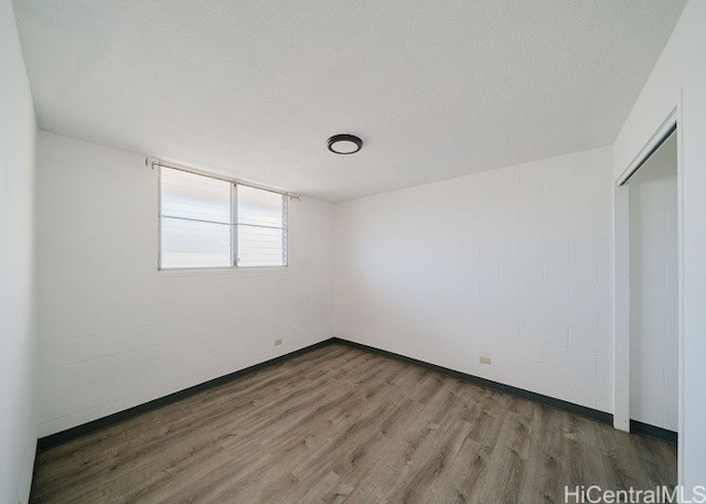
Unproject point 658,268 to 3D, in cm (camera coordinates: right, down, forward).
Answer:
(251, 14, 204)

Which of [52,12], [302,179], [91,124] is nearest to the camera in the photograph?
[52,12]

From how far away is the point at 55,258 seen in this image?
1975 mm

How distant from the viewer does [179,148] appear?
2270mm

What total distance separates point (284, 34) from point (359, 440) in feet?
8.87

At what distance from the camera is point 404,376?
313 centimetres

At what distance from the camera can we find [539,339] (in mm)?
2547

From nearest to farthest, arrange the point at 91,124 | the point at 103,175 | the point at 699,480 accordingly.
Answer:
the point at 699,480 → the point at 91,124 → the point at 103,175

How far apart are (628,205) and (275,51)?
2901 millimetres

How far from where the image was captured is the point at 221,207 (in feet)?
10.0

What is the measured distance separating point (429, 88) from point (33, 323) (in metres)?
3.01

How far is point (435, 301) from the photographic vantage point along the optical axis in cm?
328

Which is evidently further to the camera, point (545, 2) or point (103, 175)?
point (103, 175)

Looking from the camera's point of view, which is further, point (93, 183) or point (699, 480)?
point (93, 183)

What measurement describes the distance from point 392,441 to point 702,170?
2.33 metres

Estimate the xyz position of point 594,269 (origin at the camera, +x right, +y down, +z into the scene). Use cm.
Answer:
(223, 16, 229)

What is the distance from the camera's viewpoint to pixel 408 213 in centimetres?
357

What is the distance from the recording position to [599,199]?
228cm

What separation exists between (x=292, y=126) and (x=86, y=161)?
1.85 metres

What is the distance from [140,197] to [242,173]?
39.4 inches

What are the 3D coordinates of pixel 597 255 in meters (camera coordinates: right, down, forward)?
(2.25, 0.03, 2.28)

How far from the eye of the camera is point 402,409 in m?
2.44

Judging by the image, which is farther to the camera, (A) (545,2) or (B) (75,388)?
(B) (75,388)
